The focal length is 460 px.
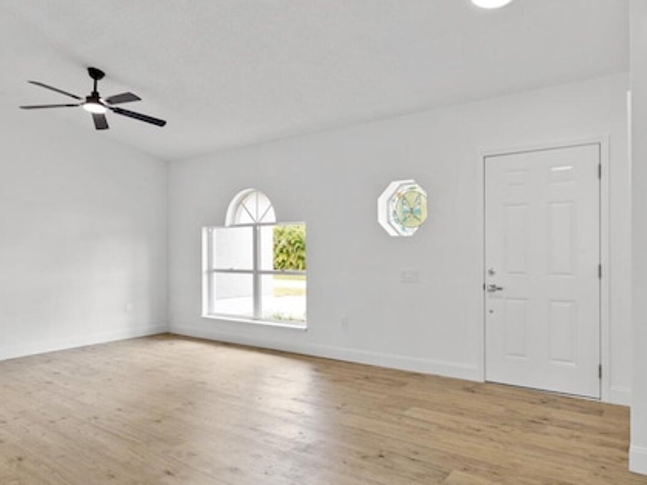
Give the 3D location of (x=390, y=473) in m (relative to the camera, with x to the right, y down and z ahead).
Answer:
(0.37, 1.27, 2.45)

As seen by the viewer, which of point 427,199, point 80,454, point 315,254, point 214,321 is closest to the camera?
point 80,454

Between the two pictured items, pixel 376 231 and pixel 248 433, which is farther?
pixel 376 231

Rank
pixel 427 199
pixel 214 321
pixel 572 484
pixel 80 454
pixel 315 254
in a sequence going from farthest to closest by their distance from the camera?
pixel 214 321 → pixel 315 254 → pixel 427 199 → pixel 80 454 → pixel 572 484

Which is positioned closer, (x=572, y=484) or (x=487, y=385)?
(x=572, y=484)

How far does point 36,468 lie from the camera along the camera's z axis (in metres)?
2.60

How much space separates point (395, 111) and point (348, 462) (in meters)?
3.34

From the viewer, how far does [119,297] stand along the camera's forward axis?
6.50 m

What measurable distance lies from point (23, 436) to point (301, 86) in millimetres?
3535

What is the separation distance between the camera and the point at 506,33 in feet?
10.7

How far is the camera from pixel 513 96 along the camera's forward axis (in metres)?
4.08

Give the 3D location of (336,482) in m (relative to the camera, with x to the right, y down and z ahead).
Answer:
(0.07, 1.27, 2.36)

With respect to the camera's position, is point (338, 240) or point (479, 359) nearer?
point (479, 359)

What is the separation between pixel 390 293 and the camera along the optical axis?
4.75 meters

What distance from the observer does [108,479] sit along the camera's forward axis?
8.07 ft

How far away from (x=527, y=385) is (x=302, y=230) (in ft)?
9.95

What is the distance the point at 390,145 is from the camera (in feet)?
15.7

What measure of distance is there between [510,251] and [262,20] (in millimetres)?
2783

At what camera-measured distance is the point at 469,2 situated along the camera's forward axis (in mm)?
2996

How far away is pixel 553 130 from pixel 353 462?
10.2 ft

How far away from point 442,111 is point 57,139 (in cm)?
472

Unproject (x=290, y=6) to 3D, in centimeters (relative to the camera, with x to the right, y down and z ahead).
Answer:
(-22, -162, 327)

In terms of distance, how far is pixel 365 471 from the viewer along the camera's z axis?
8.11 feet
